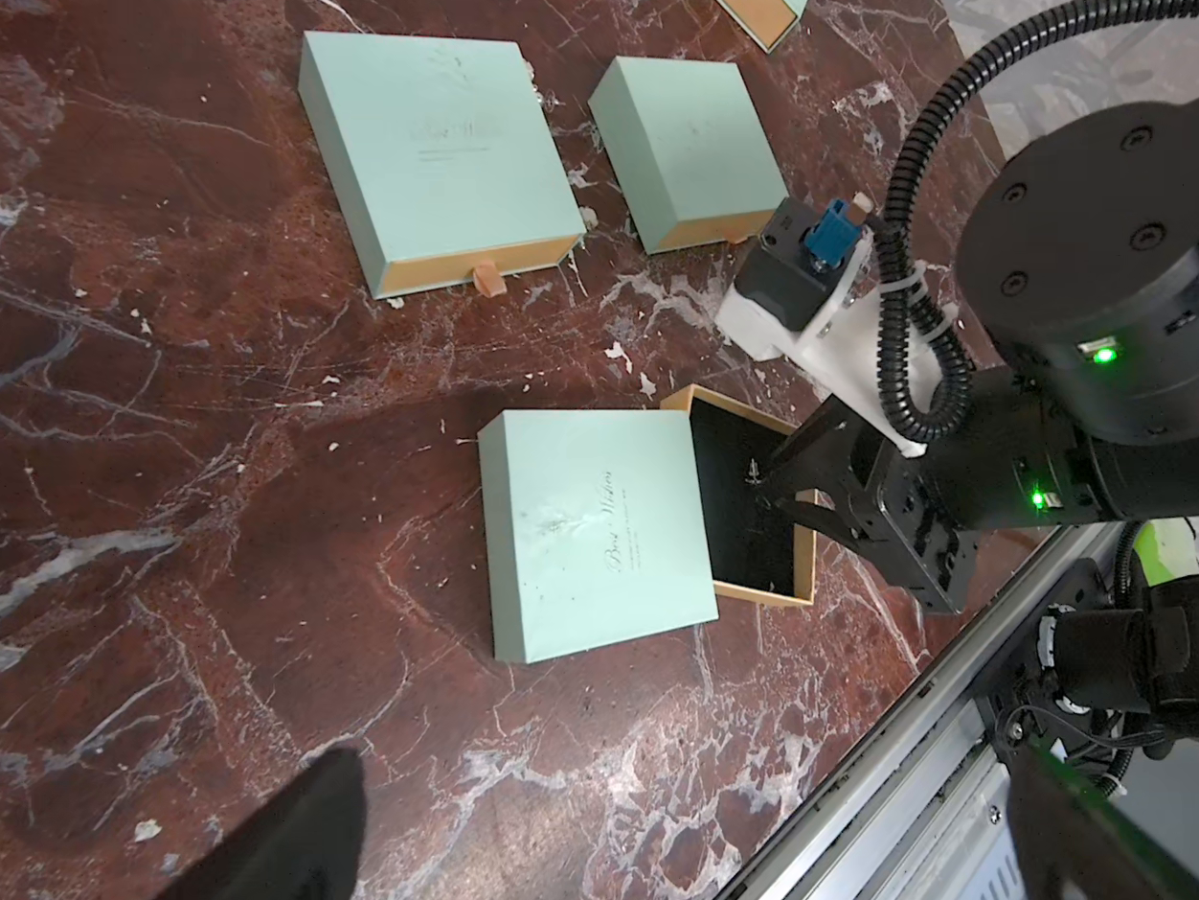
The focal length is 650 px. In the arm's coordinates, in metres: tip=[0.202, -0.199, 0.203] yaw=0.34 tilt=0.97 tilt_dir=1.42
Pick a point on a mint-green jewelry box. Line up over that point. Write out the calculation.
Mint-green jewelry box: pixel (597, 541)
Going straight down, the gripper lands at: (402, 712)
Gap right in the picture ≈ 0.061 m
Gap up in the picture ≈ 0.060 m
Picture right, in the arm's axes = (cos(yaw), sin(yaw)) = (cos(0.34), sin(0.34)) = (0.943, 0.333)
Picture up, in the arm's axes = (-sin(yaw), cos(yaw)) = (-0.333, 0.943)
Move = gap right × picture right + gap up × picture up = 0.061 × (0.943, 0.333) + 0.060 × (-0.333, 0.943) = (0.038, 0.077) m
Goal = tip + move = (0.202, -0.199) + (0.038, 0.077) = (0.240, -0.122) m
Distance to move = √(0.038² + 0.077²) = 0.086 m
Already lined up (within 0.02 m)? 0.086 ≥ 0.02, so no
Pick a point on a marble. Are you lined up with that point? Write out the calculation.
Marble: pixel (130, 541)
Going straight down, the gripper lands at: (402, 712)
Gap right in the picture ≈ -0.092 m
Gap up in the picture ≈ 0.053 m
Picture right, in the arm's axes = (cos(yaw), sin(yaw)) = (cos(0.34), sin(0.34)) = (0.943, 0.333)
Picture up, in the arm's axes = (-sin(yaw), cos(yaw)) = (-0.333, 0.943)
Move = gap right × picture right + gap up × picture up = -0.092 × (0.943, 0.333) + 0.053 × (-0.333, 0.943) = (-0.104, 0.019) m
Goal = tip + move = (0.202, -0.199) + (-0.104, 0.019) = (0.098, -0.180) m
Distance to move = √((-0.104)² + 0.019²) = 0.106 m
Lined up (within 0.02 m)? 0.106 ≥ 0.02, so no
